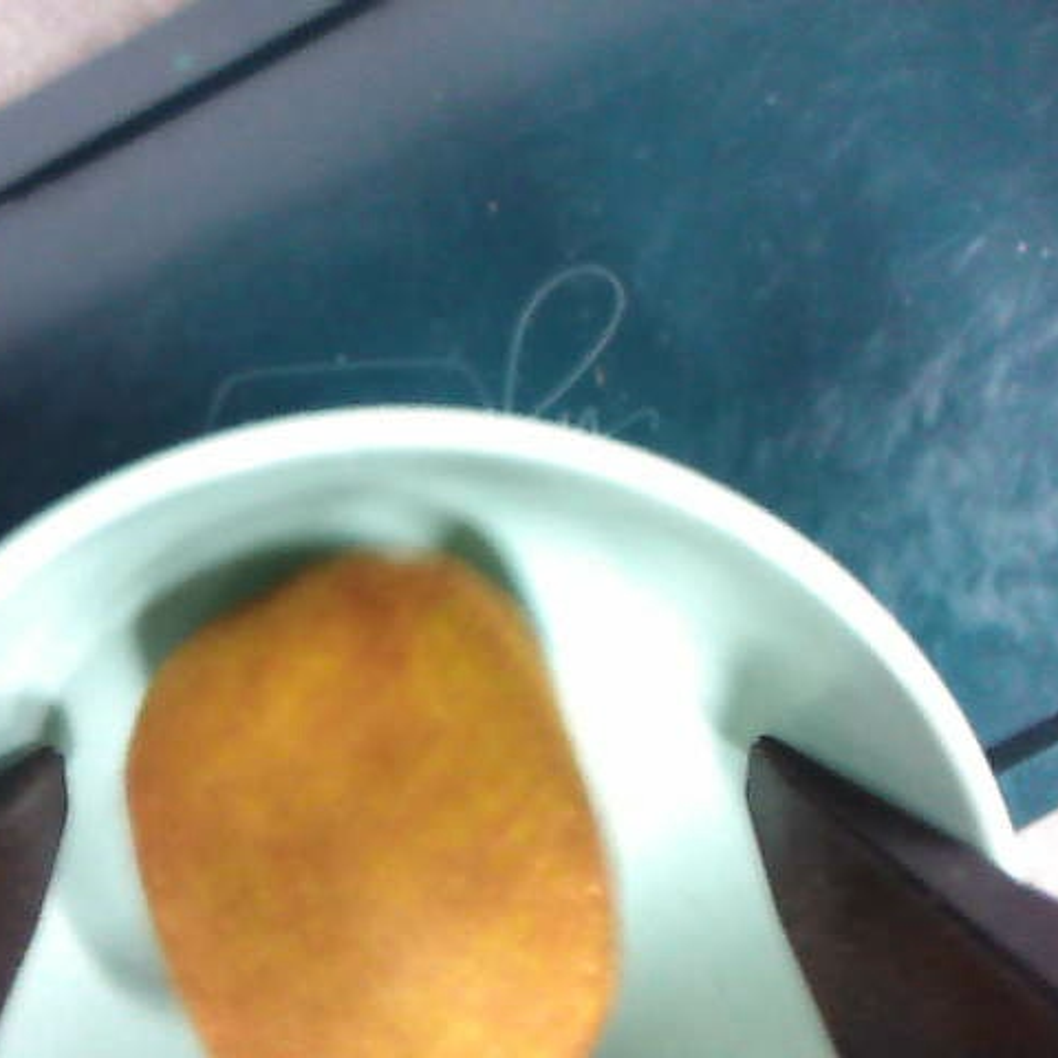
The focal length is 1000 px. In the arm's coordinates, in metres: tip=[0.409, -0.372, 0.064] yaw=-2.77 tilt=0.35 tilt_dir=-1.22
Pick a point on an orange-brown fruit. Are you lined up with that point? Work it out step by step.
Orange-brown fruit: at (362, 847)
Spot straight below the gripper: (419, 770)
Error right in the picture ≈ -0.006 m
Error up in the picture ≈ -0.003 m
Picture right, in the arm's axes = (cos(yaw), sin(yaw)) = (cos(-2.77), sin(-2.77)) = (-0.932, -0.363)
Picture up, in the arm's axes = (-sin(yaw), cos(yaw)) = (0.363, -0.932)
Move = error right × picture right + error up × picture up = -0.006 × (-0.932, -0.363) + (-0.003) × (0.363, -0.932) = (0.005, 0.005) m
Target = tip + move = (0.409, -0.372) + (0.005, 0.005) = (0.414, -0.367) m
Length of the move = √(0.005² + 0.005²) = 0.007 m
Lined up (within 0.02 m)? 0.007 < 0.02, so yes
